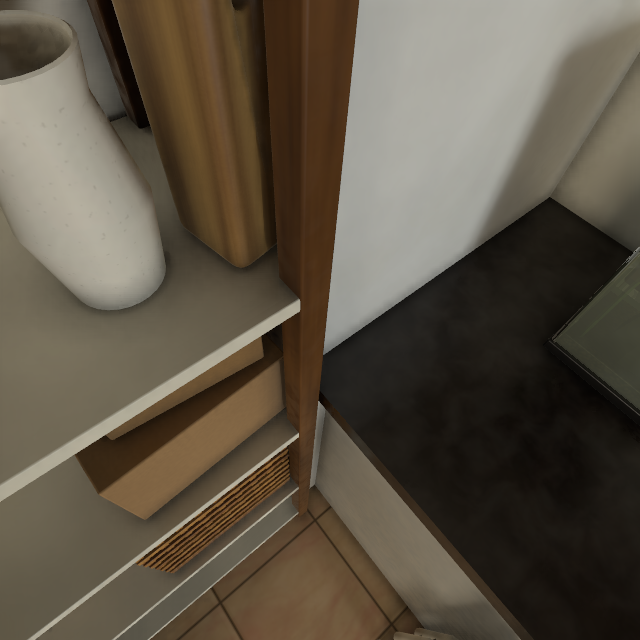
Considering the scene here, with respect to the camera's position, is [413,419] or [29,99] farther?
[413,419]

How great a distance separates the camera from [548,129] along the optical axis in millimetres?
613

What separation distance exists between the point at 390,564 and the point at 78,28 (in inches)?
48.50

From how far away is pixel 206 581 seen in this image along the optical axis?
3.871 feet

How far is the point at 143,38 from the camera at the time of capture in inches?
10.32

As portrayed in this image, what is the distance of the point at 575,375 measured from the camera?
65.0 cm

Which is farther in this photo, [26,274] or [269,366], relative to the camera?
[269,366]

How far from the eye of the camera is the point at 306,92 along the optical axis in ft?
0.750

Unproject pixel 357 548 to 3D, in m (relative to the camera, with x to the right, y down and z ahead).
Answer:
(0.113, 0.686, 1.319)

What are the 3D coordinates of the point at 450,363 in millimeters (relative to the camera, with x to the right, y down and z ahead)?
(193, 64, 652)

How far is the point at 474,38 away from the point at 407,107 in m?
0.078

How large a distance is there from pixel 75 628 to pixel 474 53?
1.125m

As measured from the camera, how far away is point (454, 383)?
24.96 inches

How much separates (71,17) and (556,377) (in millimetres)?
737

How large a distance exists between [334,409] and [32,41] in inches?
19.40

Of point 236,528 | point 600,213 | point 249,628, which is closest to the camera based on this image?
point 600,213

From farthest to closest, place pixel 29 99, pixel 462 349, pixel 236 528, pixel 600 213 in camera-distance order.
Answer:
pixel 236 528
pixel 600 213
pixel 462 349
pixel 29 99

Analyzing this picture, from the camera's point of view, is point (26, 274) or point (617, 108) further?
point (617, 108)

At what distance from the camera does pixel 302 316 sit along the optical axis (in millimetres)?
407

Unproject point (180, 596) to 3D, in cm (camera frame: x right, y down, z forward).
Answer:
(-36.8, 72.9, 115.9)

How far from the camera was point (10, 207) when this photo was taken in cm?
27.6

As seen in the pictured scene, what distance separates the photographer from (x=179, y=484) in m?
0.608

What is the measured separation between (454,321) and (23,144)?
0.595 metres
